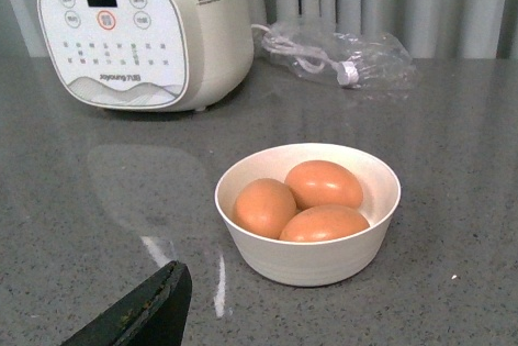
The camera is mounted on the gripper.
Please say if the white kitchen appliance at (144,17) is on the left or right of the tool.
left
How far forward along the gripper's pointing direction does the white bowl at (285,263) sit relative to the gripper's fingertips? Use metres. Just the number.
0.11
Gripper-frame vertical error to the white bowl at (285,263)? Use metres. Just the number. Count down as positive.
0.09
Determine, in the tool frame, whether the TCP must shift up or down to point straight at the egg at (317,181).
down
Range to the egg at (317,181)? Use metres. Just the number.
0.30
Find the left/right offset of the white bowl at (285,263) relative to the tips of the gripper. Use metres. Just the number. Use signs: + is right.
-0.03
